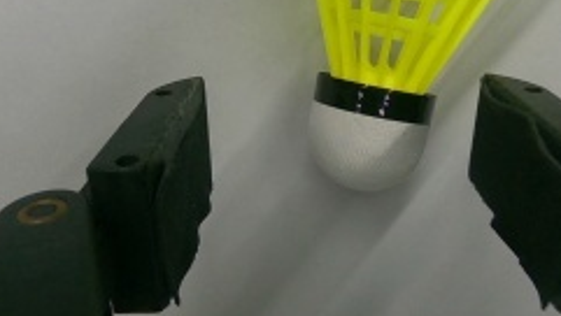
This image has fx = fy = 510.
[request] Give a pixel on the white cork, and its distance along the optical axis in m.
[reply] (368, 142), 0.103 m
